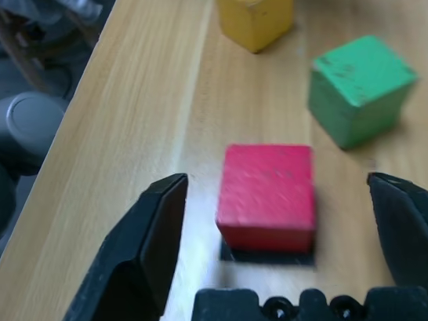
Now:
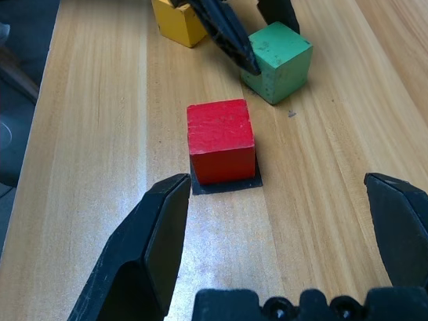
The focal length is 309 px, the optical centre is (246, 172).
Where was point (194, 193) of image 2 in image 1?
[221, 258]
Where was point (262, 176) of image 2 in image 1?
[316, 254]
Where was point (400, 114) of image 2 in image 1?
out of view
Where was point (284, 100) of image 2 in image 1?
[366, 143]
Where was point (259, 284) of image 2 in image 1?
out of view
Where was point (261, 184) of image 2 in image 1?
[313, 265]
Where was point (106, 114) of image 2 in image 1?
[138, 128]
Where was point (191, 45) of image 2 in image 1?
[255, 51]
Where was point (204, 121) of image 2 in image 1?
[247, 172]
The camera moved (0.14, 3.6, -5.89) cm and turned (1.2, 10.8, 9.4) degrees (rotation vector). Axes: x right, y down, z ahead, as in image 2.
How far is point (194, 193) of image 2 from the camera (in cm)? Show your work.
Same point in image 1: (221, 258)
Lens distortion: small
With the camera's turn undone = (221, 258) rotated by (-1.2, -10.8, -9.4) degrees = (176, 276)
Parallax in y = 276 - 193 = 83 px
Pixels from centre = 276 - 172 = 104 px
Depth = (focal length * move down - pixels from centre * move ahead) / parallax = (309 * 3.6 - 104 * (-5.89)) / 83 = (1112.4 - (-612.56)) / 83 = 1724.96 / 83 = 20.8 cm
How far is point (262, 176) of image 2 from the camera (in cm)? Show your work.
Same point in image 1: (316, 254)
Lens distortion: small
With the camera's turn undone = (316, 254) rotated by (-1.2, -10.8, -9.4) degrees = (270, 251)
Parallax in y = 251 - 176 = 75 px
Pixels from centre = 251 - 172 = 79 px
Depth = (focal length * move down - pixels from centre * move ahead) / parallax = (309 * 3.6 - 79 * (-5.89)) / 75 = (1112.4 - (-465.31)) / 75 = 1577.71 / 75 = 21.0 cm
